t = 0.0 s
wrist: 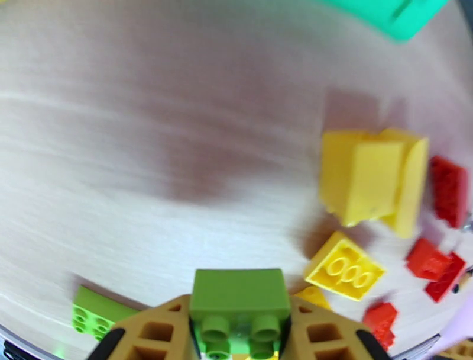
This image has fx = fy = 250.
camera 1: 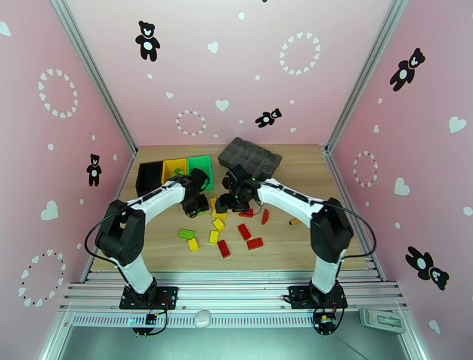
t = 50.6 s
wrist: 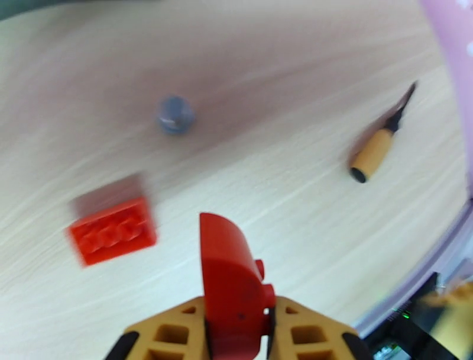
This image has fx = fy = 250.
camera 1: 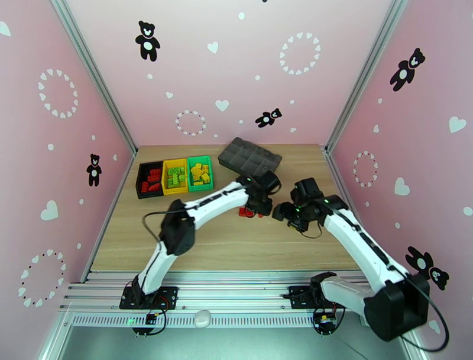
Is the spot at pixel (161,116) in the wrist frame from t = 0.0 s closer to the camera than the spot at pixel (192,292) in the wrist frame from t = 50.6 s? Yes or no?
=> Yes
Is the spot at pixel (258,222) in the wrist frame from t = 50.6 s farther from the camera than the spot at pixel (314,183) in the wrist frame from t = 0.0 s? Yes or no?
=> Yes
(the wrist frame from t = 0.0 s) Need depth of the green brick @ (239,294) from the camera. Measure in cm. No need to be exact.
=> Around 7 centimeters
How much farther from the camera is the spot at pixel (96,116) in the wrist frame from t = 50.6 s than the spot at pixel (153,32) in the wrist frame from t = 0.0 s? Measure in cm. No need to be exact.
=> 6 centimeters
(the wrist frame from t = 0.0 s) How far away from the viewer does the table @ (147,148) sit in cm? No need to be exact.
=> Around 11 centimeters
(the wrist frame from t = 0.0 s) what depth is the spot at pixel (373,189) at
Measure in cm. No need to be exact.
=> Around 11 centimeters
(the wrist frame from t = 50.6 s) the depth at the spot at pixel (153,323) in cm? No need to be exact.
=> Around 7 centimeters
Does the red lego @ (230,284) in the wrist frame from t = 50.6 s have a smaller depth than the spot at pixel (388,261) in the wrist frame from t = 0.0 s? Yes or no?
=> Yes
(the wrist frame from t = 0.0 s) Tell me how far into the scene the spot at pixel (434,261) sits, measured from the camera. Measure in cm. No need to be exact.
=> Around 16 centimeters
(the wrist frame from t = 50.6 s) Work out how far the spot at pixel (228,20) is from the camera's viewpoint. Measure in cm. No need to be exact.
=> Around 16 centimeters
